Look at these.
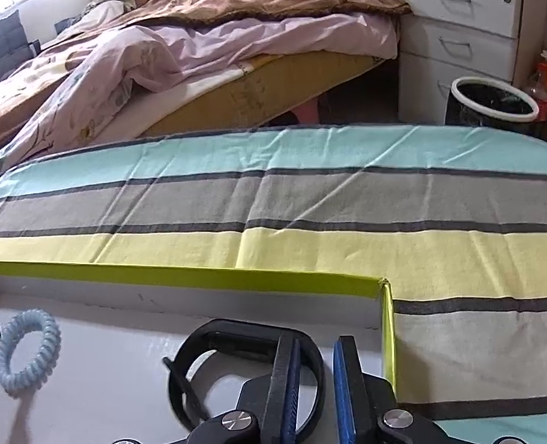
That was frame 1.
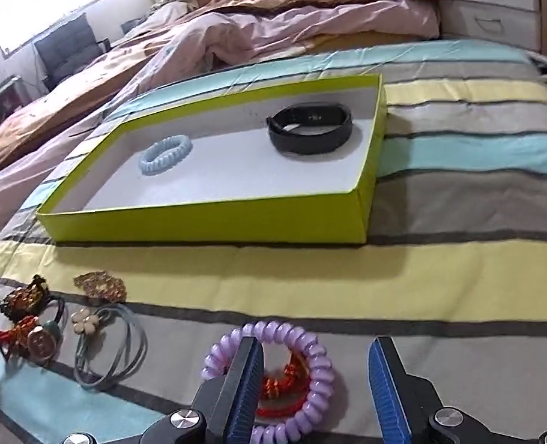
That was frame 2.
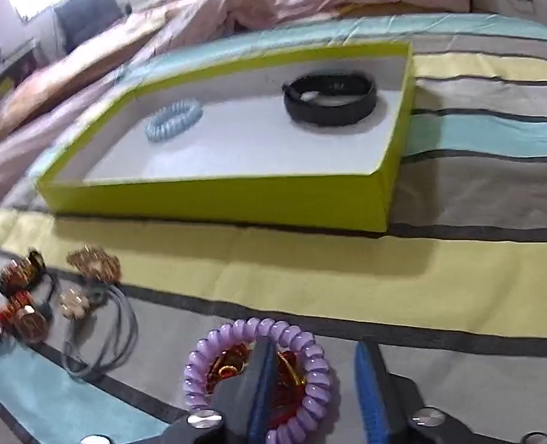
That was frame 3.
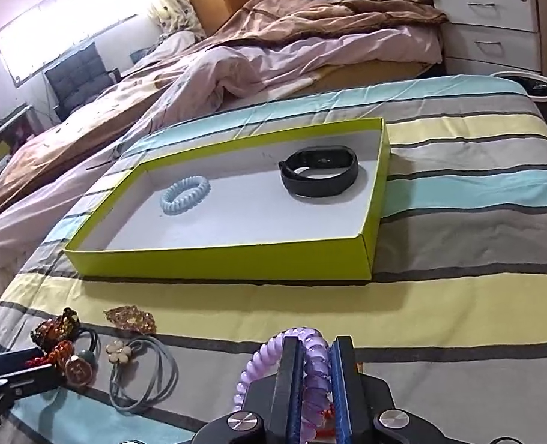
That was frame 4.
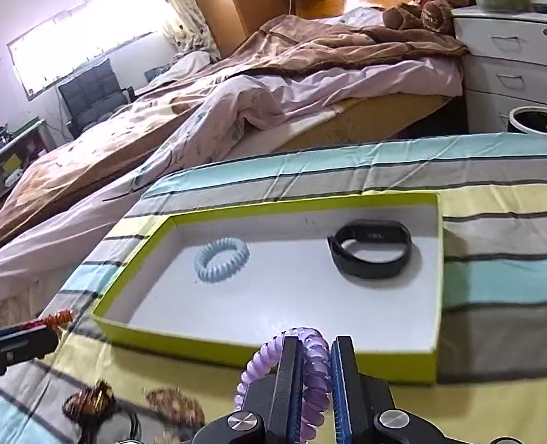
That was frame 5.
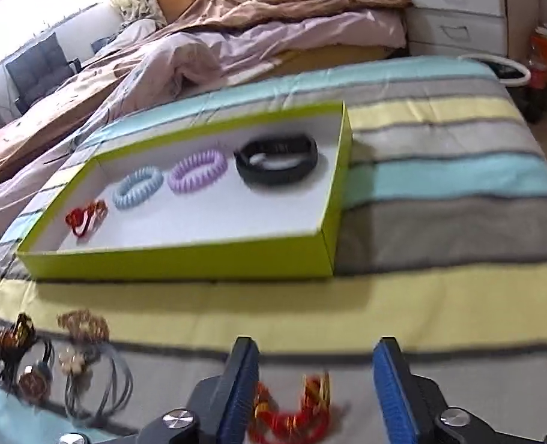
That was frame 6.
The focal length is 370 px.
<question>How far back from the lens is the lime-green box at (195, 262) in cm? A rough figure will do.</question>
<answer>21</answer>
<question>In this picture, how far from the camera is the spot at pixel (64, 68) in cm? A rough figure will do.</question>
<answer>222</answer>
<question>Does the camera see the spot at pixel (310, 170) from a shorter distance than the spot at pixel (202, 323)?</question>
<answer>No.</answer>
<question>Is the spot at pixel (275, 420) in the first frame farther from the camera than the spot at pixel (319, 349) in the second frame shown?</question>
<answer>No.</answer>
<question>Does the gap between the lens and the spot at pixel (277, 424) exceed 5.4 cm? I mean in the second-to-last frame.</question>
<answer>Yes.</answer>
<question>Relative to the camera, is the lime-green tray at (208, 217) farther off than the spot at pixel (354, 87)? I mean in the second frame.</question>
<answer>No.</answer>
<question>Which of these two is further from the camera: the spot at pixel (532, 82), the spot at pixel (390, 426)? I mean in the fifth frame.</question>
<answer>spot at pixel (532, 82)</answer>
